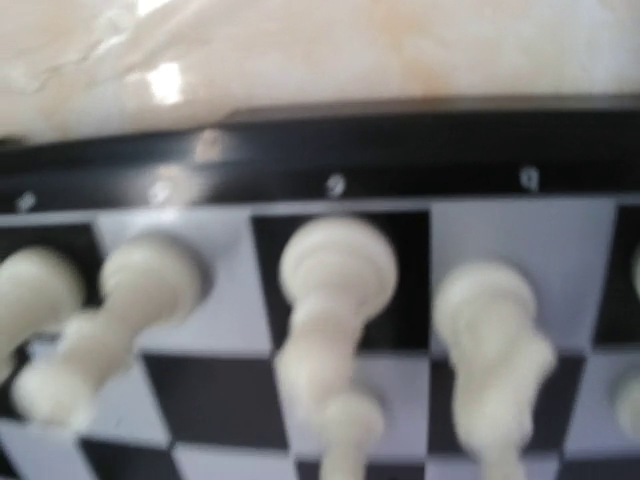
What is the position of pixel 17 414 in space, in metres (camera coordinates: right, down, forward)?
(-0.086, 0.050, 0.131)

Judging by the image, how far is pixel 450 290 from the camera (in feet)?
0.282

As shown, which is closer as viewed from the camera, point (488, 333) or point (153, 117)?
point (488, 333)

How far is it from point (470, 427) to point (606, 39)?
0.230 ft

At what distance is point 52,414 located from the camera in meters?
0.065

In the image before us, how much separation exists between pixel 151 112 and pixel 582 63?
0.275ft

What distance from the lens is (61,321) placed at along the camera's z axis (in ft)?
0.331

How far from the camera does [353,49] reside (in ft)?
0.291

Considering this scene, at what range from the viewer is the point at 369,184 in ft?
0.273

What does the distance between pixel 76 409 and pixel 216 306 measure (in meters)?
0.038

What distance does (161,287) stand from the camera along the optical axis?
0.090 meters

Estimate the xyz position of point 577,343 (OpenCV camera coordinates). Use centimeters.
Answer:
(5.1, 2.0, 9.1)

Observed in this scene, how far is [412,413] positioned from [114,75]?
9.4 cm

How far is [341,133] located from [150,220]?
0.039 meters

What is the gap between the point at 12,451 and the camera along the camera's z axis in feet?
0.461

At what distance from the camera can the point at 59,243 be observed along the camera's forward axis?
0.099 m

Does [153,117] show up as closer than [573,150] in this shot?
No

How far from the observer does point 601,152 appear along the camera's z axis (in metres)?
0.074

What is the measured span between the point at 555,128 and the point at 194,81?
0.218 ft

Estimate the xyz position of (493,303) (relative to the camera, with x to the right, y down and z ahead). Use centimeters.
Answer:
(2.9, 1.0, 8.1)
